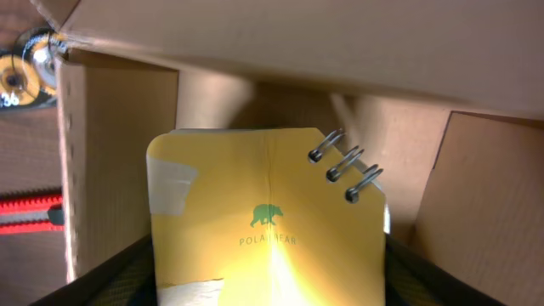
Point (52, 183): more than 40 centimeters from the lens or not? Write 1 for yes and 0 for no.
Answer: 0
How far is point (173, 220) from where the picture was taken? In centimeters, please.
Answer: Approximately 7.8 centimeters.
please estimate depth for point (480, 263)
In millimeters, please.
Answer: I'd estimate 141 millimeters.
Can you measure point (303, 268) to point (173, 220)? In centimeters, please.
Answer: ~4.0 centimeters
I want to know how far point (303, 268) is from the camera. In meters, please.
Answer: Its depth is about 0.079 meters.
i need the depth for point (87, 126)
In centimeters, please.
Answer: It's 9.0 centimeters away.
